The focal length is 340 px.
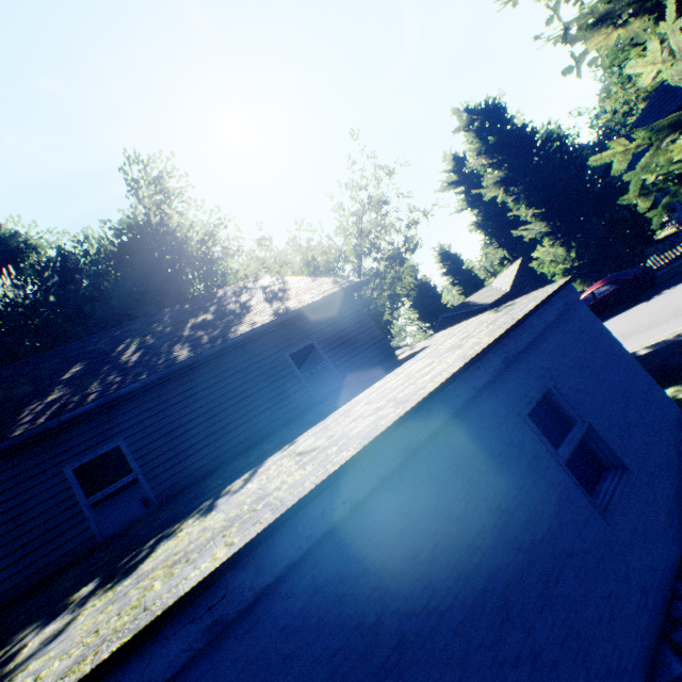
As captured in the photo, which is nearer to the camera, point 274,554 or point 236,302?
point 274,554

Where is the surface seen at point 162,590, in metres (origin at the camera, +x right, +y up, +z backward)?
(-1.34, -1.87, -2.55)

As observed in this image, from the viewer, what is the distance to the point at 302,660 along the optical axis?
8.19 feet

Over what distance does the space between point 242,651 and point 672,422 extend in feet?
22.1

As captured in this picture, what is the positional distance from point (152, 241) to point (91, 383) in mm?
17354

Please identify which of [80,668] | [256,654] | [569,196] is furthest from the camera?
[569,196]

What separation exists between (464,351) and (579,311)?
8.68ft

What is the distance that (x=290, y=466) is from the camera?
13.2 ft

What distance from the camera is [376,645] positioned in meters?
2.70

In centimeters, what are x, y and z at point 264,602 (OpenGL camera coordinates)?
(-57, -197, -257)

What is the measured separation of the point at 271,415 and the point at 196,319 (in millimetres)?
4963

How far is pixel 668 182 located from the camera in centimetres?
625

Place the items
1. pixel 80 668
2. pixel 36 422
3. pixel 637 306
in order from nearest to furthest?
pixel 80 668, pixel 36 422, pixel 637 306

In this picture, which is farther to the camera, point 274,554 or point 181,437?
point 181,437

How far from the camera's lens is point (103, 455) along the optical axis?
30.4ft

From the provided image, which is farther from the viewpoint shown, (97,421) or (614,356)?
(97,421)

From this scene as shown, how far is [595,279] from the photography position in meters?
22.1

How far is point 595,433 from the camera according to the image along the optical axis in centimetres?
471

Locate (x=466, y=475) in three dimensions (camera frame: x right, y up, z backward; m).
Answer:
(1.35, -1.45, -3.67)

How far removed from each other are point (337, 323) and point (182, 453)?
5.25 m

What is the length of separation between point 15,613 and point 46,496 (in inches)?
81.5

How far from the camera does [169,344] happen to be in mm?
9219

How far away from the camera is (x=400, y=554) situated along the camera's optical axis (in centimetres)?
306
